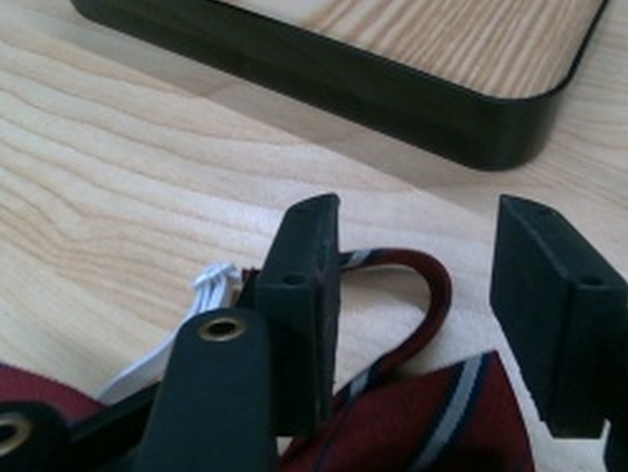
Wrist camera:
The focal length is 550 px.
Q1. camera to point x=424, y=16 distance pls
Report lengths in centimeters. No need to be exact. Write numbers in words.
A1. Nineteen centimetres

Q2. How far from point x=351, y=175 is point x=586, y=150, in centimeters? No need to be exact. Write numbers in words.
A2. Seven centimetres

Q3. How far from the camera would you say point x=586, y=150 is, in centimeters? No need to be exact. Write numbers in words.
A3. Sixteen centimetres

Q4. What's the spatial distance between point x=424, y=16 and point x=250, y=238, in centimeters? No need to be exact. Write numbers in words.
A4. Ten centimetres

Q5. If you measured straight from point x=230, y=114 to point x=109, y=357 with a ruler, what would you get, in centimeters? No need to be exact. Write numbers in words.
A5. Eight centimetres

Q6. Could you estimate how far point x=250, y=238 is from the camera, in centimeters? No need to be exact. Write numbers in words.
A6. Sixteen centimetres

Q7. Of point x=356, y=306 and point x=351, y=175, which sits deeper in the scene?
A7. Point x=351, y=175

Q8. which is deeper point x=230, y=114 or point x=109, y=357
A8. Point x=230, y=114

